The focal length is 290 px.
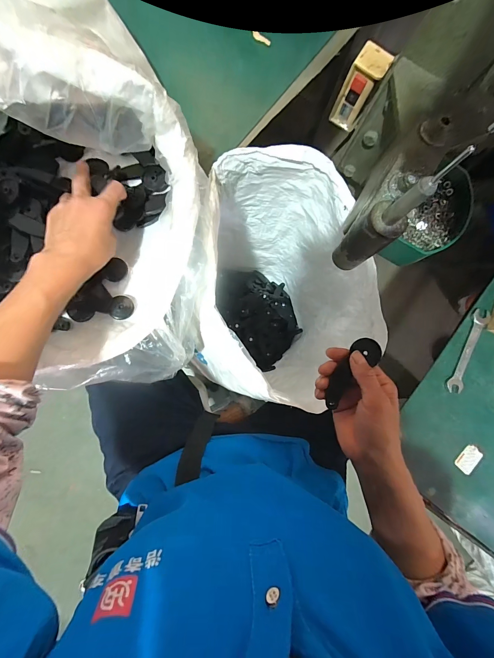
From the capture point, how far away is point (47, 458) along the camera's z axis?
1030 mm

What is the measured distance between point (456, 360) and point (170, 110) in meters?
0.521

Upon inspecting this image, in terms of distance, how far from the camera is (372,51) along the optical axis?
1.250ft

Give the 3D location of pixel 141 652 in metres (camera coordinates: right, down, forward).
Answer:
(-0.058, 0.179, 0.161)

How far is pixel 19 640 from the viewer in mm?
160

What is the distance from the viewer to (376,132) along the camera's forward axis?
415 millimetres

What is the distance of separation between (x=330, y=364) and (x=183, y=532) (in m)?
0.217

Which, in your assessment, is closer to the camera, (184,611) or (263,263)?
(184,611)

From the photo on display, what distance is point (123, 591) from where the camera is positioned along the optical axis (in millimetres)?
196

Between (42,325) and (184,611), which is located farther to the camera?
(42,325)

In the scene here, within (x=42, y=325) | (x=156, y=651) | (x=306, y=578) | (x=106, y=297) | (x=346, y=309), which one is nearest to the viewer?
(x=156, y=651)

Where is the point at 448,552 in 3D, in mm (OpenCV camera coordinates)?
(207, 230, 300)

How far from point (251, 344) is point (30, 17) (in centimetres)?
72.1

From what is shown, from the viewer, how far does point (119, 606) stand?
0.613 feet

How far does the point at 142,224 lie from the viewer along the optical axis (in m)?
0.424

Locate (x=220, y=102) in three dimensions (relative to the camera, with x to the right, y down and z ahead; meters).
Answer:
(-0.041, -0.345, 0.443)

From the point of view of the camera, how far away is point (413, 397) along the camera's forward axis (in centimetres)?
46.4

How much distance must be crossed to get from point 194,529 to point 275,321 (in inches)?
26.96

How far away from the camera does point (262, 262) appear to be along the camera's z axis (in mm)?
838

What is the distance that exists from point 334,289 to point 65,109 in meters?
0.509

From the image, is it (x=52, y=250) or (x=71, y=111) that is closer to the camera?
(x=71, y=111)

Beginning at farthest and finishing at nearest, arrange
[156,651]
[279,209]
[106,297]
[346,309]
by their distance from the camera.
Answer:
[279,209] > [346,309] > [106,297] > [156,651]

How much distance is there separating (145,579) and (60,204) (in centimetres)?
37.4
